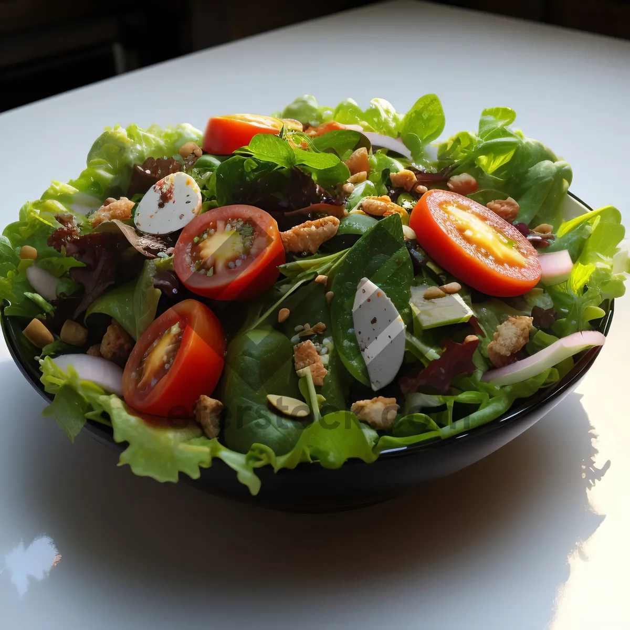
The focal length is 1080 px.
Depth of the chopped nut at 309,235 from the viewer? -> ~0.326 metres
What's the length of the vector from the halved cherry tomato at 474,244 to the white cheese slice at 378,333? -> ~0.045 metres
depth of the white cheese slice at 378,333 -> ~0.308 metres
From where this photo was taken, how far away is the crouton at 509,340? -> ~0.311 metres
